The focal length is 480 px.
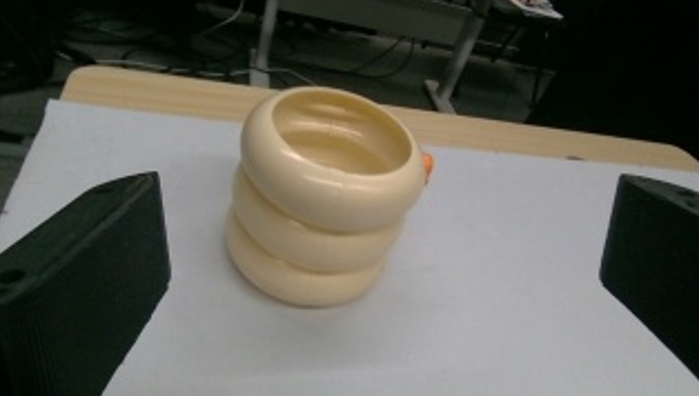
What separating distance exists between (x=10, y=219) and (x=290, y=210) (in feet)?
0.559

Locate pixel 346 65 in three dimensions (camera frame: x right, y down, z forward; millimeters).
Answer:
(-14, -544, 1967)

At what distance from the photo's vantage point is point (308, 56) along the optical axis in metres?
1.929

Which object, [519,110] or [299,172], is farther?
[519,110]

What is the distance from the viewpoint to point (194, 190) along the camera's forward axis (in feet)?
1.098

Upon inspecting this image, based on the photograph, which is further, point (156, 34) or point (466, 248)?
point (156, 34)

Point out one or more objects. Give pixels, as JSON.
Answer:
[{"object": "rings", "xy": [328, 194]}]

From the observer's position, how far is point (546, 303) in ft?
1.140

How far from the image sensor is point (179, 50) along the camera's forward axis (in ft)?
5.608

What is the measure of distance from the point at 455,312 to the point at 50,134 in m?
0.304

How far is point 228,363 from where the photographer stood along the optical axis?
0.818 feet

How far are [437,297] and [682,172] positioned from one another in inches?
17.65

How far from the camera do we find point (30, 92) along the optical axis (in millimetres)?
1343

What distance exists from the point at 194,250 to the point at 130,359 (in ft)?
0.254

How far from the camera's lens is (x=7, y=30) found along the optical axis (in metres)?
1.169

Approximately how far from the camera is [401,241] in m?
0.355

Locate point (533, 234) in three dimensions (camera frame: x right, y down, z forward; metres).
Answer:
(0.155, 0.031, 0.405)

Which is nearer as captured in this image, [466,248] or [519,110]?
[466,248]
